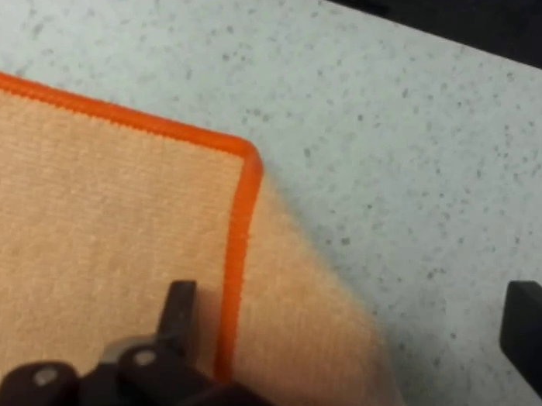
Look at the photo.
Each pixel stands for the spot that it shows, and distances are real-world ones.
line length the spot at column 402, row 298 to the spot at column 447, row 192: 37 mm
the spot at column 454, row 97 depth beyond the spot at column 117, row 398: 77 mm
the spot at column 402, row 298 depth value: 186 mm
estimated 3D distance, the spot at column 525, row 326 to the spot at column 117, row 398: 105 mm
